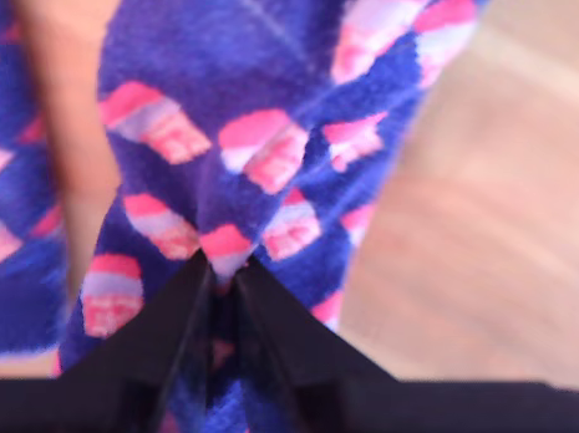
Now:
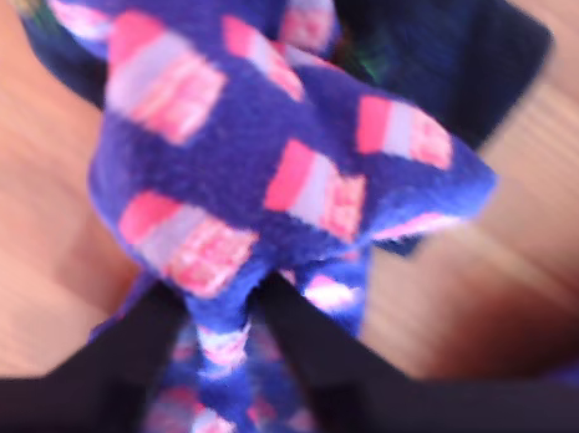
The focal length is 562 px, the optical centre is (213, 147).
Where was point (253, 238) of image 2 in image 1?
moved
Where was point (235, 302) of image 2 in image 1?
moved
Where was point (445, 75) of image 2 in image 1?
out of view
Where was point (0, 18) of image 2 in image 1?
out of view
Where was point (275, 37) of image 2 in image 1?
out of view
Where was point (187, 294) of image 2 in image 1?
on the gripper
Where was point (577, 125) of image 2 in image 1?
out of view
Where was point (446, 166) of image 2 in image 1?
out of view
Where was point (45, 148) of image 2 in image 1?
out of view
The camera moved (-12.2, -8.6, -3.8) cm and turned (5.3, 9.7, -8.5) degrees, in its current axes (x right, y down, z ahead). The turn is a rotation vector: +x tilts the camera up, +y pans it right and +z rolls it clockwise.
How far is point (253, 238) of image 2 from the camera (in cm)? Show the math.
In image 1: it moved, so can't triangulate
Depth ≈ 8.7 cm
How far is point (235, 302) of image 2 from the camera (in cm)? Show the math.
In image 1: it moved, so can't triangulate
Depth ≈ 9.3 cm
